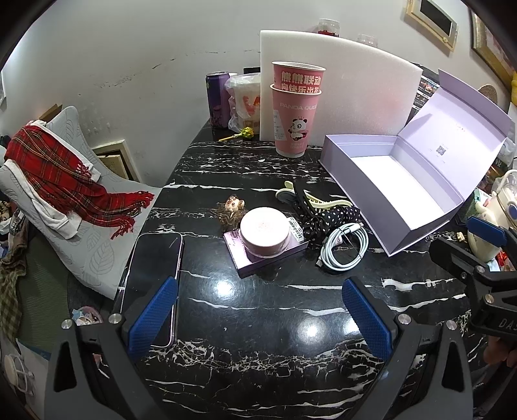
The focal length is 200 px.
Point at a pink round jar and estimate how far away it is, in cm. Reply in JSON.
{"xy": [265, 231], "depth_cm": 19.5}
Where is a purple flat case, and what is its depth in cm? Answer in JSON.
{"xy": [251, 263], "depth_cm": 20.8}
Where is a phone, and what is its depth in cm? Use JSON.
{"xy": [152, 275], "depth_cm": 20.3}
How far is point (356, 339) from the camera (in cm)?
16.2
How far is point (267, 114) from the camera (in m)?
0.361
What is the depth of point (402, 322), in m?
0.059
